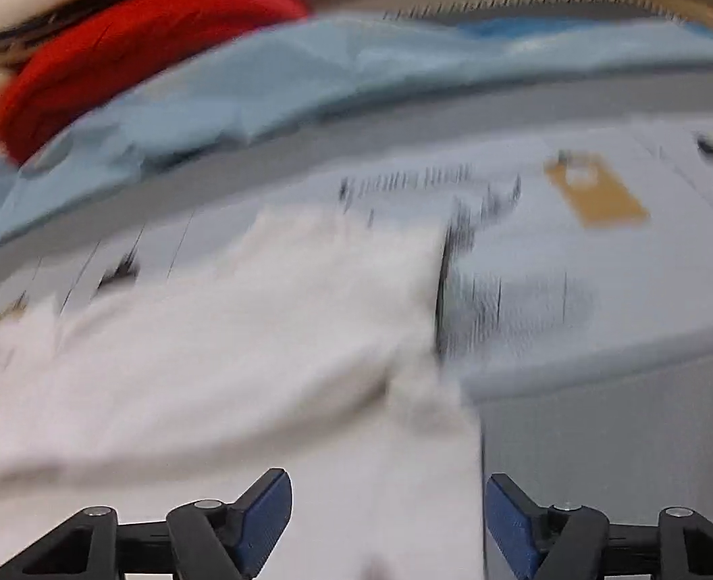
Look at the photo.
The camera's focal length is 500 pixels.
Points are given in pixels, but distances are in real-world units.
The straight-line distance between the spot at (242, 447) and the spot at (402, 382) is 9.5 centimetres.
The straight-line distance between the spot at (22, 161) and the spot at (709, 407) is 102.4 centimetres.
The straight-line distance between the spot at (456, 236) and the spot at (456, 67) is 35.8 centimetres.
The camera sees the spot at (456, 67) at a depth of 62.3 centimetres.
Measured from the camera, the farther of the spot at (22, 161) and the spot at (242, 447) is the spot at (22, 161).
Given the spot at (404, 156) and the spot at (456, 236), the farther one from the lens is the spot at (404, 156).
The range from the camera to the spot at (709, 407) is 21.7 centimetres.
